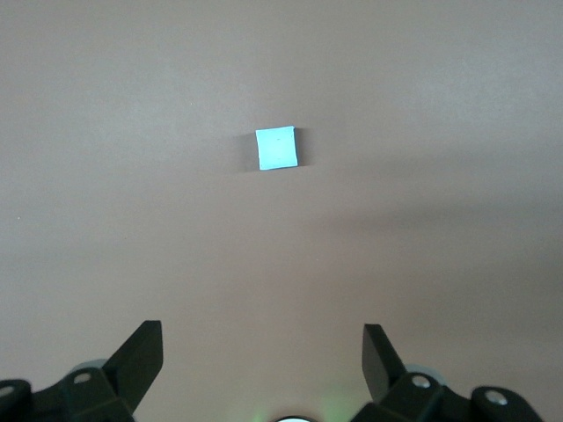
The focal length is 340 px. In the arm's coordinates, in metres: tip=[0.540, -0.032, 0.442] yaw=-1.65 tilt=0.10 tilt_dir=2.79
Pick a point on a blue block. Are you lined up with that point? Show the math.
Blue block: pixel (276, 142)
Spot straight below the gripper: (285, 204)
Error right in the picture ≈ -0.009 m
Error up in the picture ≈ 0.105 m
Picture right, in the arm's axes = (cos(yaw), sin(yaw)) = (cos(-1.65), sin(-1.65)) = (-0.079, -0.997)
Picture up, in the arm's axes = (-sin(yaw), cos(yaw)) = (0.997, -0.079)
Move = error right × picture right + error up × picture up = -0.009 × (-0.079, -0.997) + 0.105 × (0.997, -0.079) = (0.105, 0.001) m
Target = tip + move = (0.540, -0.032) + (0.105, 0.001) = (0.645, -0.031) m
Distance to move = √(0.105² + 0.001²) = 0.105 m
Lined up (within 0.02 m)? 0.105 ≥ 0.02, so no
